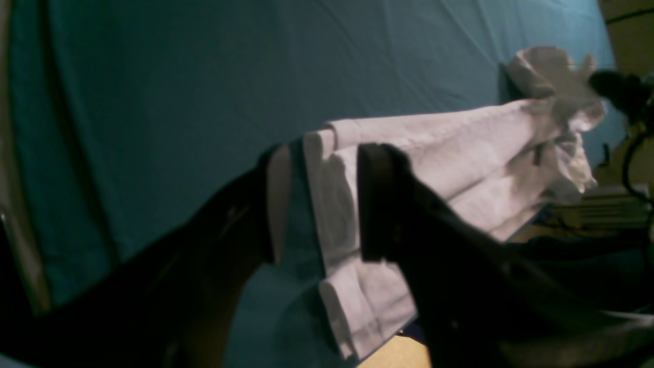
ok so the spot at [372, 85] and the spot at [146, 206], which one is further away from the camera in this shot spot at [372, 85]
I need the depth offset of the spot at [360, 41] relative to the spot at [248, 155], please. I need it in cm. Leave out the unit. 7
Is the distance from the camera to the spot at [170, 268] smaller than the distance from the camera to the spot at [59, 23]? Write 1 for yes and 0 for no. 1
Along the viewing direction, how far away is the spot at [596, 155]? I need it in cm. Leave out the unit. 70
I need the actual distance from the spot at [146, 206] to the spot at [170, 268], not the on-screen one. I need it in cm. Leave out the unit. 14
